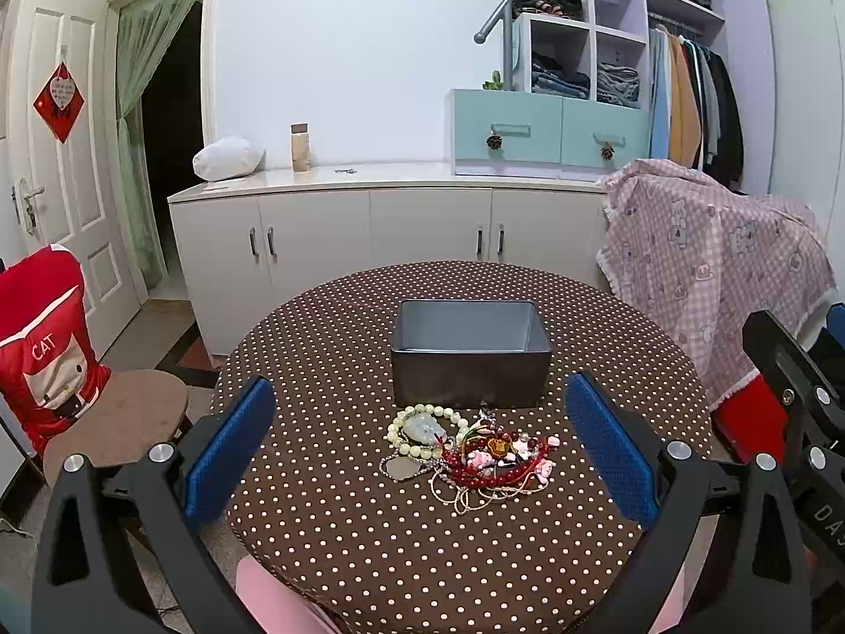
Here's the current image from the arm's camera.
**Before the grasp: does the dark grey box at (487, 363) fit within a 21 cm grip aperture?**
Yes

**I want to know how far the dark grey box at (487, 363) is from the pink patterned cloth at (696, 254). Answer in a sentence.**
The vector from the dark grey box at (487, 363) to the pink patterned cloth at (696, 254) has a length of 76.8 cm.

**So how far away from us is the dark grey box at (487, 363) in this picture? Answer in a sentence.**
The image puts the dark grey box at (487, 363) at a depth of 29.6 cm.

